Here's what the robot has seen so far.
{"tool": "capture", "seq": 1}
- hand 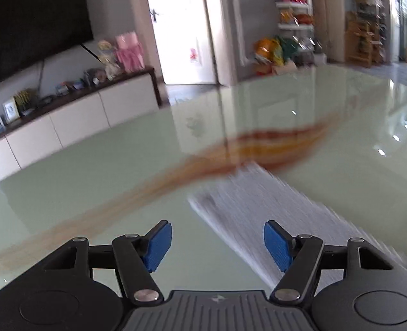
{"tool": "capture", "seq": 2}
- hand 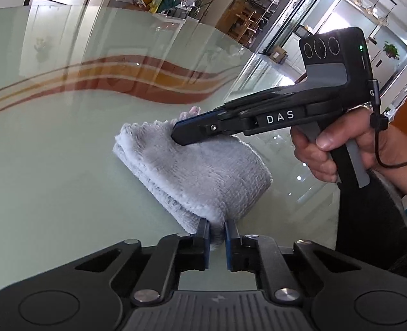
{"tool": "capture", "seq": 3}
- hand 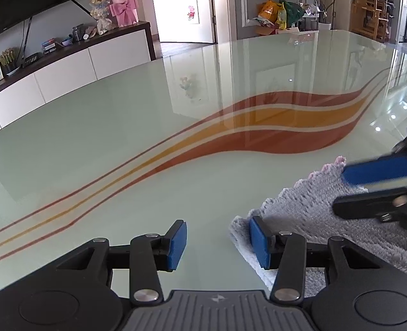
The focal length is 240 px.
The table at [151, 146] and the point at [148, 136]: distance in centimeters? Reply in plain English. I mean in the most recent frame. The table at [151, 146] and the point at [148, 136] are 1.9 centimeters apart.
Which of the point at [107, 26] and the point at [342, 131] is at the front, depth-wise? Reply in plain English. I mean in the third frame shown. Looking at the point at [107, 26] and the point at [342, 131], what sits nearer the lens is the point at [342, 131].
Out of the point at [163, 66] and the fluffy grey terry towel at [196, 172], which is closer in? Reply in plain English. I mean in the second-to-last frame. Of the point at [163, 66] and the fluffy grey terry towel at [196, 172], the camera is closer to the fluffy grey terry towel at [196, 172].
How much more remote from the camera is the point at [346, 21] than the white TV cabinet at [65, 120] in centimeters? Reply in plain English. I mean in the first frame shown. With the white TV cabinet at [65, 120] set to zero depth, the point at [346, 21] sits at 115.8 centimeters.
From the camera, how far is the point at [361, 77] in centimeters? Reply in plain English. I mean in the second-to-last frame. Looking through the camera, the point at [361, 77] is about 16.4 centimeters away.
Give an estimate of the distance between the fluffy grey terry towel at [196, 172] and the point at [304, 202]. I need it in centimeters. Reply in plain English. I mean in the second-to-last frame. Taking depth into account, the fluffy grey terry towel at [196, 172] and the point at [304, 202] are 16.9 centimeters apart.
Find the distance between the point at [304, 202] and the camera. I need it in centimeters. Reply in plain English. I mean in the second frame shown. The point at [304, 202] has a depth from the camera of 27.3 centimeters.
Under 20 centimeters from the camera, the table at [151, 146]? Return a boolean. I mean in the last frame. False
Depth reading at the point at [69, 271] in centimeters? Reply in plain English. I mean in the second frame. From the lens, the point at [69, 271] is about 6.5 centimeters away.
